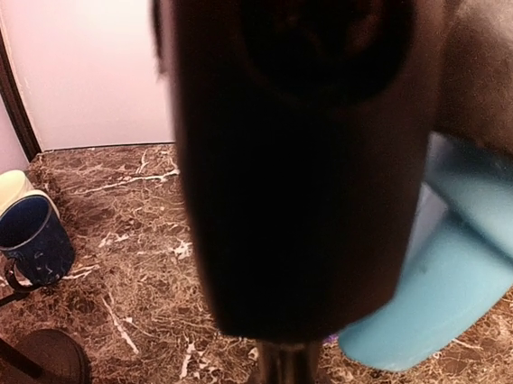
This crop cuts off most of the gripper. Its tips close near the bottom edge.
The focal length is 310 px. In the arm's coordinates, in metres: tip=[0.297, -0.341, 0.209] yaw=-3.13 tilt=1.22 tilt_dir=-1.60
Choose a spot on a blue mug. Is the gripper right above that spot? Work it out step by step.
Blue mug: at (37, 248)
Going straight down, the gripper lands at: (289, 381)
Offset right in the picture ≈ -0.262 m
Offset up in the picture ≈ 0.142 m
Picture right, in the arm's axes = (cos(yaw), sin(yaw)) = (cos(-3.13), sin(-3.13)) = (-1.000, -0.012)
Picture up, in the arm's axes = (-sin(yaw), cos(yaw)) = (0.012, -1.000)
Move = offset right * picture right + offset up * picture up = -0.262 * (-1.000, -0.012) + 0.142 * (0.012, -1.000) = (0.264, -0.139) m
Target = tip + move = (0.297, -0.341) + (0.264, -0.139) = (0.561, -0.480) m
Distance to move = sqrt(0.264^2 + (-0.139)^2) = 0.298 m
Lined up (within 0.02 m)? 0.298 >= 0.02, so no
